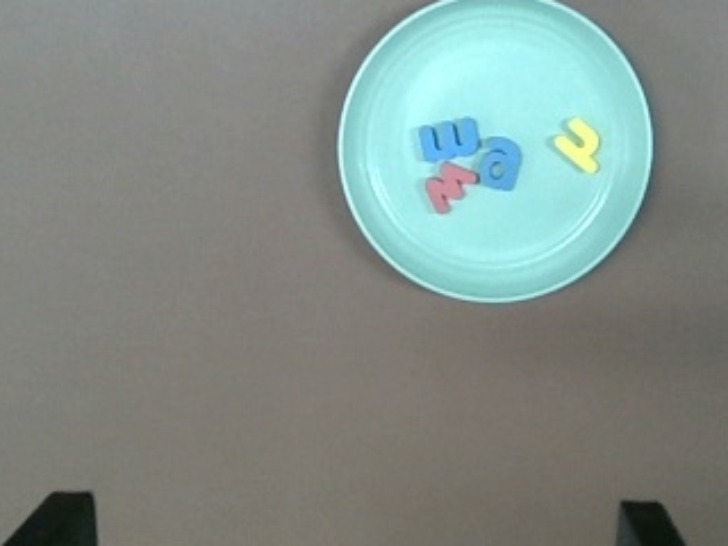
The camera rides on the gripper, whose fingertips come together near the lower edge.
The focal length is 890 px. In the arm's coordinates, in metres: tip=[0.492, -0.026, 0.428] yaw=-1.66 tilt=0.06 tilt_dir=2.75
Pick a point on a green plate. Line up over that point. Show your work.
Green plate: at (515, 62)
Spot straight below the gripper: (411, 207)
Gap right in the image ≈ 0.069 m
Gap up in the image ≈ 0.094 m
Image right, in the arm's axes = (cos(yaw), sin(yaw)) = (cos(-1.66), sin(-1.66)) = (-0.089, -0.996)
Image up, in the arm's axes = (-sin(yaw), cos(yaw)) = (0.996, -0.089)
Move = gap right · image right + gap up · image up = 0.069 · (-0.089, -0.996) + 0.094 · (0.996, -0.089) = (0.087, -0.077) m
Target = tip + move = (0.492, -0.026) + (0.087, -0.077) = (0.579, -0.103) m
Length of the move = √(0.087² + (-0.077)²) = 0.116 m
Lined up before moving (within 0.02 m)? 0.116 ≥ 0.02, so no
